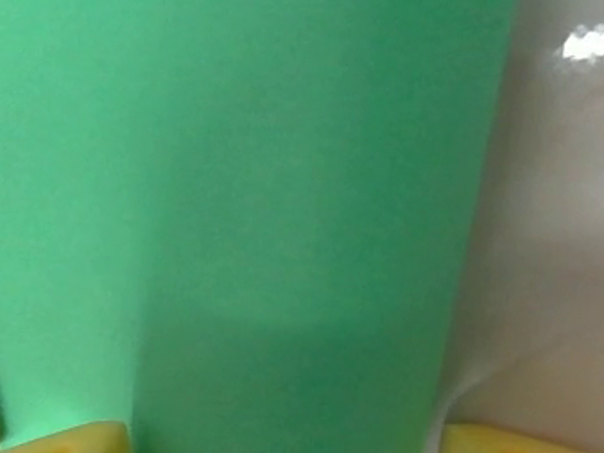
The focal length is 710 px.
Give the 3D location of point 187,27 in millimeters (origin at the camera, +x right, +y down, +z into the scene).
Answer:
(-12, -20, 71)

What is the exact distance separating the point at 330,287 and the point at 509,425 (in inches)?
1.26

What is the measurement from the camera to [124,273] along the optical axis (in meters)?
0.09

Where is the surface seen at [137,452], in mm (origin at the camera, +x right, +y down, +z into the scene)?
(-22, 30, 94)

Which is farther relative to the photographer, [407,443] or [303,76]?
[407,443]

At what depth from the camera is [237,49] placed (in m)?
0.07

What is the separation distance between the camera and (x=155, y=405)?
0.09 meters

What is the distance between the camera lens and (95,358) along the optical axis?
93 millimetres

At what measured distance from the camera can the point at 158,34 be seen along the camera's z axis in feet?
0.24

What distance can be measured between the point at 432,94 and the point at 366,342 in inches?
1.07

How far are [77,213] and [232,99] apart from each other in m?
0.03

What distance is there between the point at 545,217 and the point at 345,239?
23mm

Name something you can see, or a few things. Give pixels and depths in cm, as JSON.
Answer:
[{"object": "paper", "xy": [192, 111], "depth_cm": 7.4}]

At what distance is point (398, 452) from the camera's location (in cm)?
8.6

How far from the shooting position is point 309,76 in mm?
66

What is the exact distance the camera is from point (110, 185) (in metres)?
0.08
